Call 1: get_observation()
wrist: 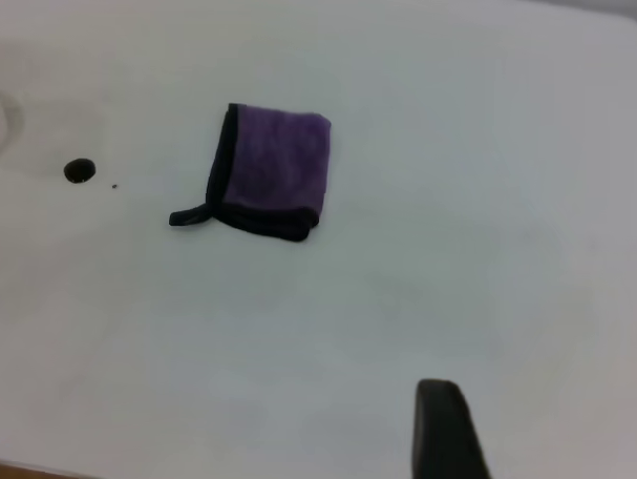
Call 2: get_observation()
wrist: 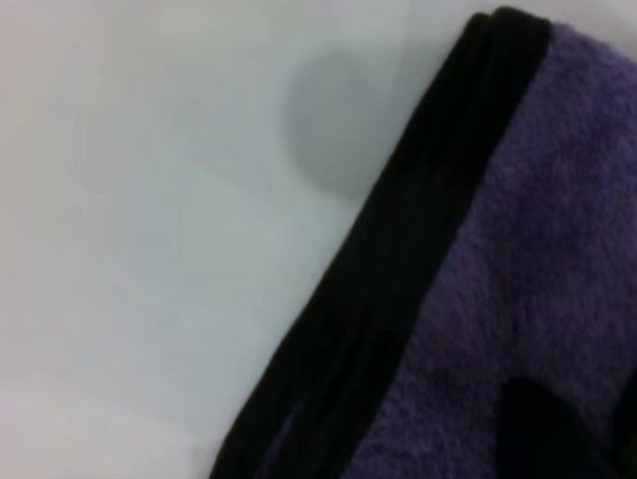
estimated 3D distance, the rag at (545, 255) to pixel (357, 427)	0.051 meters
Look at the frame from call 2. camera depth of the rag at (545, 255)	0.128 meters
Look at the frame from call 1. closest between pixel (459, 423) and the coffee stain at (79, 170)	pixel (459, 423)
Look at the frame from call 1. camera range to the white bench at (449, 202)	0.598 meters
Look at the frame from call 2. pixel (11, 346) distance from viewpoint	0.130 meters
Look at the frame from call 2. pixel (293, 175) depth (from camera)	0.127 meters
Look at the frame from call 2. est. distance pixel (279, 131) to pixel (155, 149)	0.025 meters
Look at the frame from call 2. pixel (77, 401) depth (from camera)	0.131 meters
